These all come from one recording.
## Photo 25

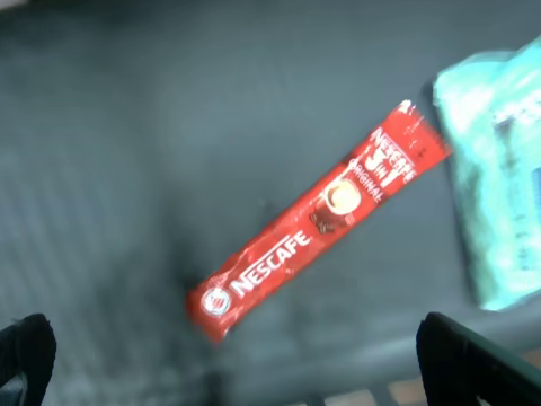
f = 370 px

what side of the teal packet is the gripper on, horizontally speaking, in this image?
left
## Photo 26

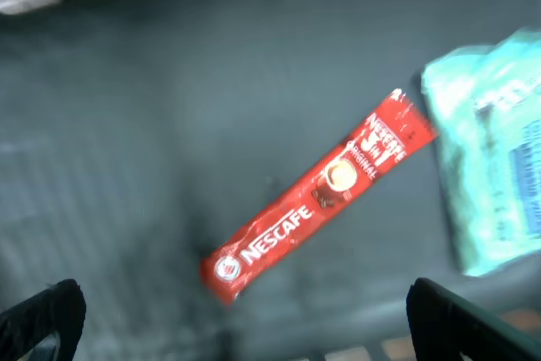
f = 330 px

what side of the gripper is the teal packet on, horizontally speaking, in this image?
right
